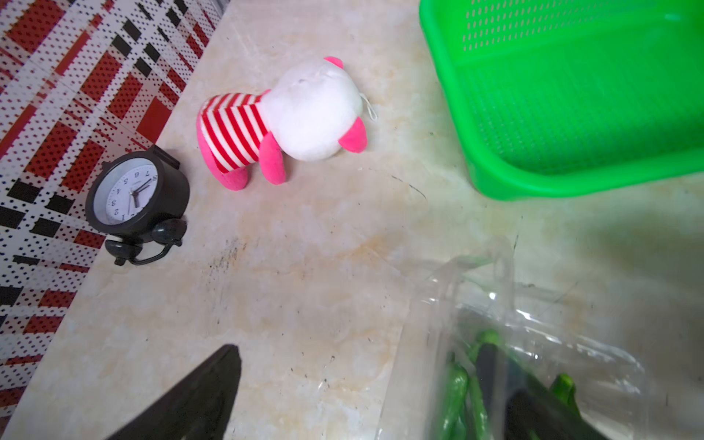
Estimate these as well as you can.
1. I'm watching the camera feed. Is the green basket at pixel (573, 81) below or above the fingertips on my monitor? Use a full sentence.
The green basket at pixel (573, 81) appears above the fingertips in the image.
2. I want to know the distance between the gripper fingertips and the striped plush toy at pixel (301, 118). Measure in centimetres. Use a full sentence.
Measured from the fingertips, the striped plush toy is 22.8 centimetres away.
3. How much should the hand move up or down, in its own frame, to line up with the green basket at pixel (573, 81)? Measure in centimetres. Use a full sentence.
For the arm to point straight at the green basket at pixel (573, 81), its up/down shift in the end effector's frame is 9.1 centimetres up.
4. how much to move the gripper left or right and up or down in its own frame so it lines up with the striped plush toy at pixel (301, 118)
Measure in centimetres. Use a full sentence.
To line the gripper up with the striped plush toy at pixel (301, 118) in its own frame, it should move 5.6 centimetres to the left and 5.8 centimetres up.
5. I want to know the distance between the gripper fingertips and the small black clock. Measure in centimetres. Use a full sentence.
Measured from the fingertips, the small black clock is 35.4 centimetres away.
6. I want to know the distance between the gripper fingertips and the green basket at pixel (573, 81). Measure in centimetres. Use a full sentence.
Measured from the fingertips, the green basket is 40.0 centimetres away.
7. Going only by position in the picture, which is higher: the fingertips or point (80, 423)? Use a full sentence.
In the picture, the fingertips appear higher than point (80, 423).
